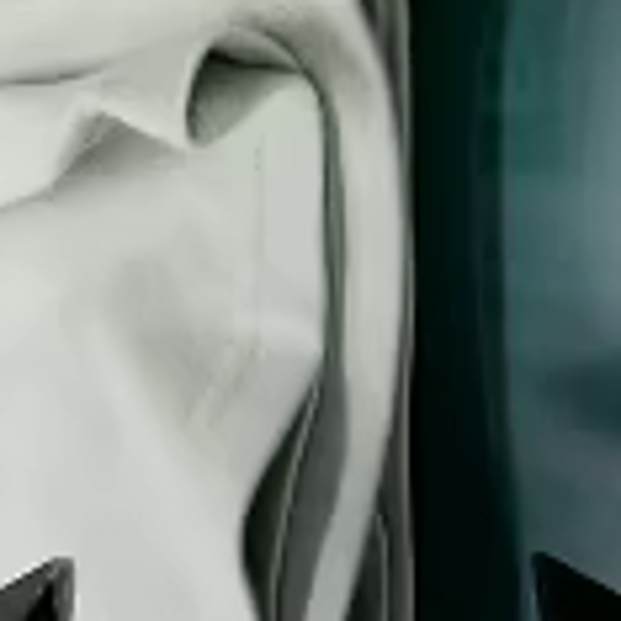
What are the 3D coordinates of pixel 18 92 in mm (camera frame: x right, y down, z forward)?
(-53, -40, 223)

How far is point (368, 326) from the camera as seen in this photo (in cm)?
18.1

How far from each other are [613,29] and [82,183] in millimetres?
101

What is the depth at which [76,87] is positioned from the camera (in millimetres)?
213

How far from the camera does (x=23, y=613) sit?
0.142 m

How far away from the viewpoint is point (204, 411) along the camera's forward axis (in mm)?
206

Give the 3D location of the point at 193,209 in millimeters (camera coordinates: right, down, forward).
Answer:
(-19, -17, 203)

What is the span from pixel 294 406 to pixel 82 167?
2.41 inches

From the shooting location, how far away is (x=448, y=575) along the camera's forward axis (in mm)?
188

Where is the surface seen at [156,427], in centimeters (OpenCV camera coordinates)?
(-2.7, 2.1, 21.4)

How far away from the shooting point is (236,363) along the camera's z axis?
20.2 cm

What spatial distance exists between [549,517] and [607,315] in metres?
0.032

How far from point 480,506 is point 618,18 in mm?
71

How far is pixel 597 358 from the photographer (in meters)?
0.164

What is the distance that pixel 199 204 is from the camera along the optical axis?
20.2 cm

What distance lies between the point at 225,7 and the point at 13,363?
8.9 centimetres

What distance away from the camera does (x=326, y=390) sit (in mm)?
188

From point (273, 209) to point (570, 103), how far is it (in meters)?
0.050
